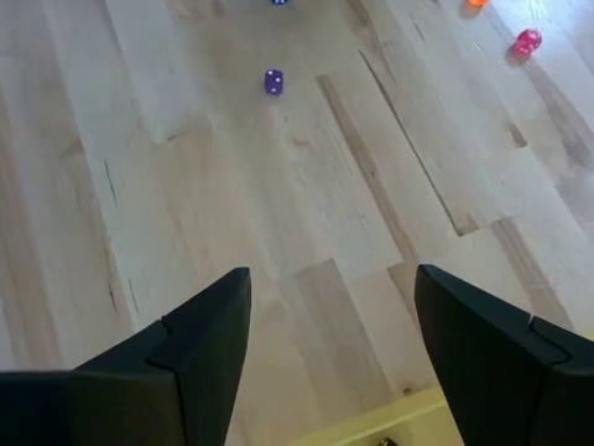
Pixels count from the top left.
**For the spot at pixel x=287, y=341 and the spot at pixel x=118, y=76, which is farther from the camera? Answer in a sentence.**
Comparing the spot at pixel x=287, y=341 with the spot at pixel x=118, y=76, the object at greater depth is the spot at pixel x=118, y=76.

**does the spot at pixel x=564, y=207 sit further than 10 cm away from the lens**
yes

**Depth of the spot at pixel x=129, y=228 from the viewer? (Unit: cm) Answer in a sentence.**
The spot at pixel x=129, y=228 lies at roughly 27.2 cm from the camera.

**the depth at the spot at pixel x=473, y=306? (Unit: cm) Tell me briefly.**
The spot at pixel x=473, y=306 sits 8.3 cm from the camera.

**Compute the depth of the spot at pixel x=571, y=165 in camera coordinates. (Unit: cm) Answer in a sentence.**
The distance between the lens and the spot at pixel x=571, y=165 is 30.0 cm.

